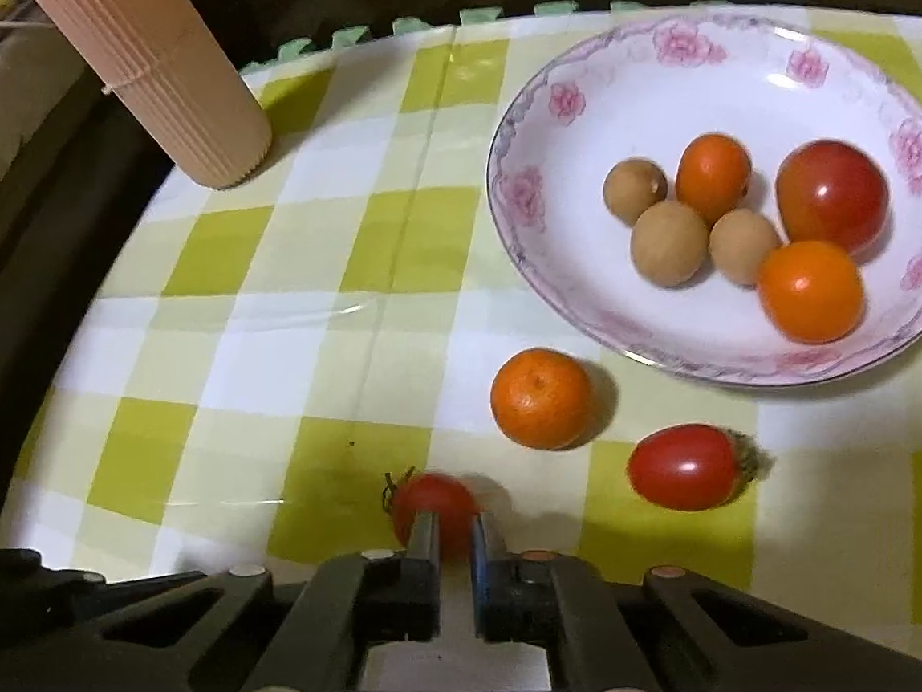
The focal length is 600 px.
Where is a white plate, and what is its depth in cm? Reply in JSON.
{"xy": [646, 88], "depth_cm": 23.1}
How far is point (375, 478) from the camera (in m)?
0.210
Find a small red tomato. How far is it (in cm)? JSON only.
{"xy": [686, 466], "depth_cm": 15.9}
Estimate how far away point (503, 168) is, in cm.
21.3
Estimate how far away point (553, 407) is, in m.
0.178
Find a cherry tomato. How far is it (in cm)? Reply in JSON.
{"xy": [834, 193], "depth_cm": 15.2}
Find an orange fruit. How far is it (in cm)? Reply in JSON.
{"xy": [539, 396], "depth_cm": 17.9}
